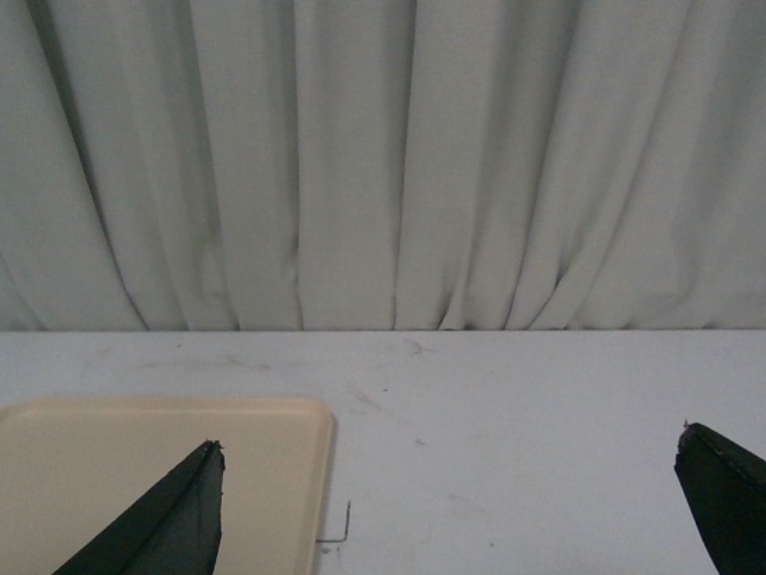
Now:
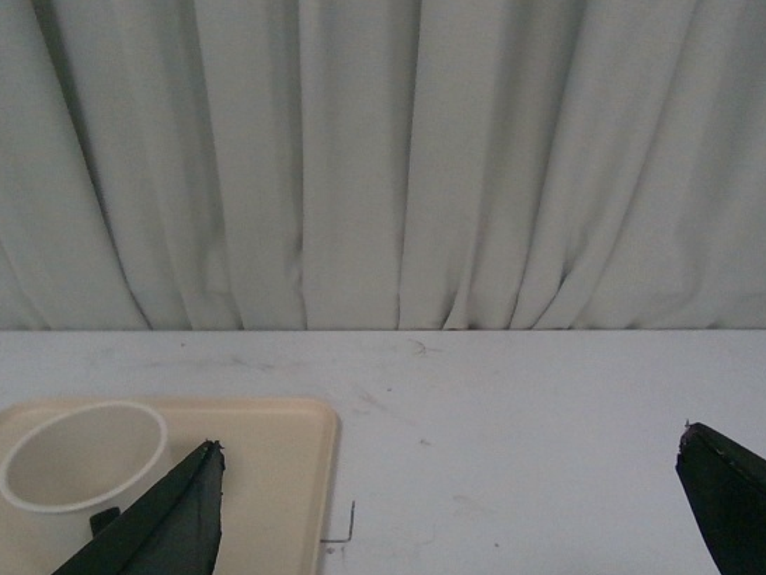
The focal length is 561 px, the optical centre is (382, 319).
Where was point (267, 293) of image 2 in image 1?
[263, 294]
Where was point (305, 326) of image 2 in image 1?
[301, 326]
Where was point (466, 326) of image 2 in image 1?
[462, 326]
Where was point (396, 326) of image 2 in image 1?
[392, 326]
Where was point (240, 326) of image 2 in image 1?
[237, 326]
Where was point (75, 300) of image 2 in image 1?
[71, 301]
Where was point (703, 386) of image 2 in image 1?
[698, 386]
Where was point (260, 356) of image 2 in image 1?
[256, 357]
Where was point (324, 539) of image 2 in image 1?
[320, 539]
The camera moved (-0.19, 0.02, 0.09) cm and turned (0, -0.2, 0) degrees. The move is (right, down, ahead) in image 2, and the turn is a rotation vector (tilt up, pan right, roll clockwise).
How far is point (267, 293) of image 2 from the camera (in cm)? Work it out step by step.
Match in image 1: (263, 294)
Lens distortion: small
Corrected for the turn = (263, 294) rotated by (0, 0.2, 0) degrees = (265, 294)
Parallax in x = 265 − 267 = -2 px, too small to triangulate
Estimated depth ≈ 58.1 cm
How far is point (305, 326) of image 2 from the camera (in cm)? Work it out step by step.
Match in image 1: (301, 326)
Lens distortion: small
Corrected for the turn = (301, 326) rotated by (0, 0.2, 0) degrees = (303, 326)
Parallax in x = 303 − 305 = -2 px, too small to triangulate
Estimated depth ≈ 61.8 cm
